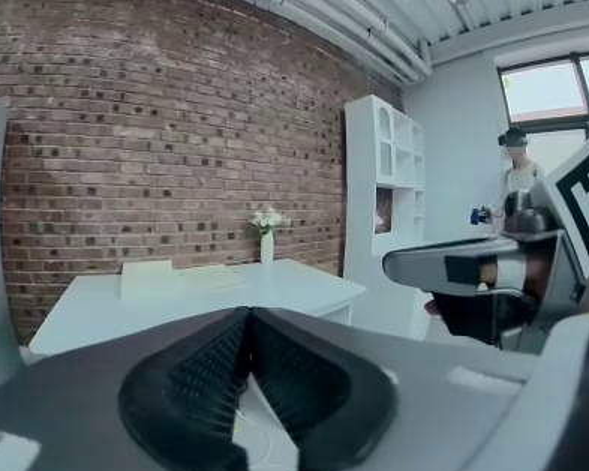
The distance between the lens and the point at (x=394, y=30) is 1776 millimetres.
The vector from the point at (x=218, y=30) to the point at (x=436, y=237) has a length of 2800 millimetres.
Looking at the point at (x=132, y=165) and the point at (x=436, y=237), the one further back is the point at (x=436, y=237).
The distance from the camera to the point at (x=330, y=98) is 1656 millimetres.
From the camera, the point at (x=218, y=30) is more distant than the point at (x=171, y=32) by 165 millimetres.
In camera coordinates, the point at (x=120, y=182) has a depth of 840 millimetres.
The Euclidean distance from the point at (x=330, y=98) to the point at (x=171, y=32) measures 1282 millimetres.
